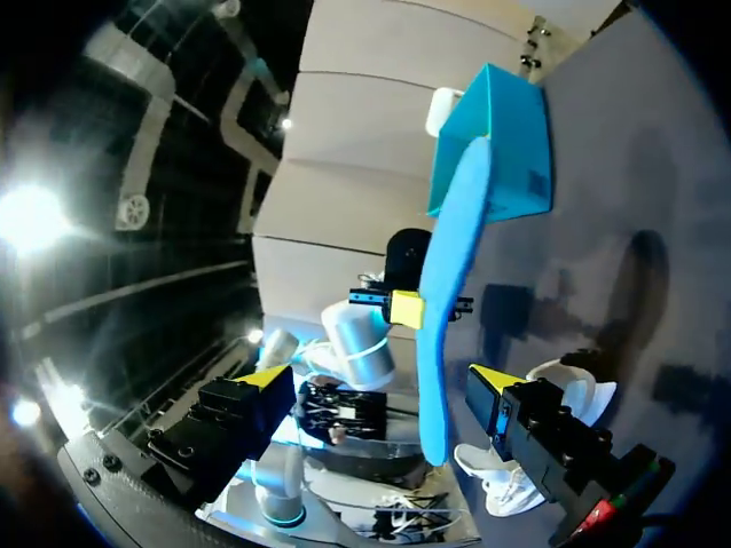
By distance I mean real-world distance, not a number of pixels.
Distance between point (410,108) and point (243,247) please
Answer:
Roughly 4727 mm in a straight line.
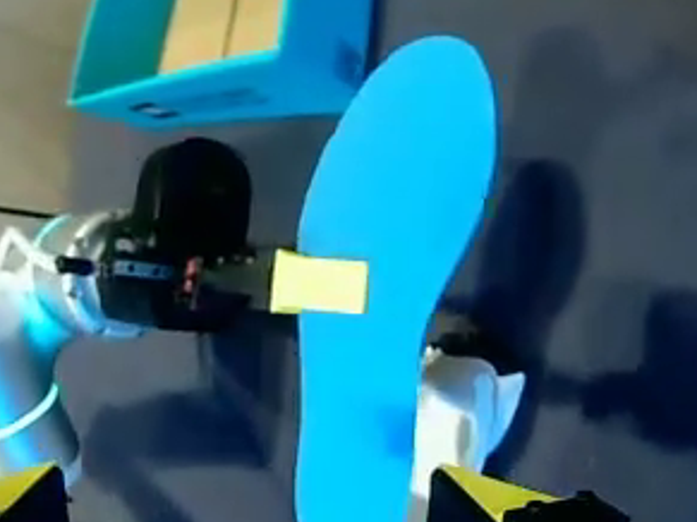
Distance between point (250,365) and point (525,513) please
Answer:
Roughly 502 mm in a straight line.
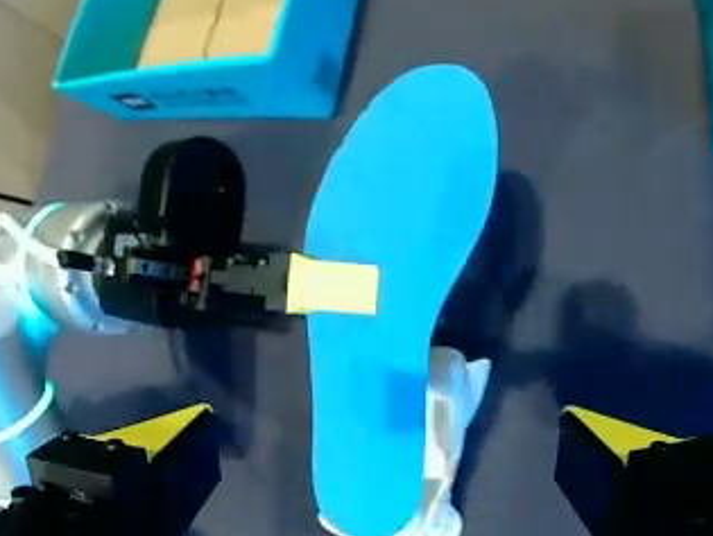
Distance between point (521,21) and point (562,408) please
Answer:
Roughly 403 mm in a straight line.
